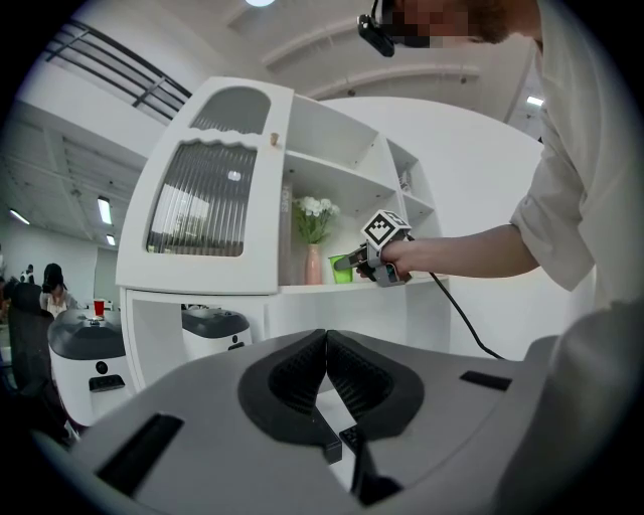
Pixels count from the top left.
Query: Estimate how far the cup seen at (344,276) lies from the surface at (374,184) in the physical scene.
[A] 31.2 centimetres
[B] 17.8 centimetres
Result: A
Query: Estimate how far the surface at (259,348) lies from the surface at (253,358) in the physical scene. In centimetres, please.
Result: 1.2 centimetres.
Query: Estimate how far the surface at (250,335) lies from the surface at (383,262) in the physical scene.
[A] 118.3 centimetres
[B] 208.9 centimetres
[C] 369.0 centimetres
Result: A
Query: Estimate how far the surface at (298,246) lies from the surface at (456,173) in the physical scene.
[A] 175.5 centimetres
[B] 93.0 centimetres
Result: B
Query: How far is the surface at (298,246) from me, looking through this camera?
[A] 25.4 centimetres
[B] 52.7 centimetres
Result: B
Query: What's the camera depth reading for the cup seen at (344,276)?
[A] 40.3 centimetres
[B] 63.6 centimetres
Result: A
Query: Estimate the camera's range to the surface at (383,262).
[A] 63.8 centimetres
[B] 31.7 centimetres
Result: B
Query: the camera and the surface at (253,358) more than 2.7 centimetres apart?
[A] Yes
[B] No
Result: A
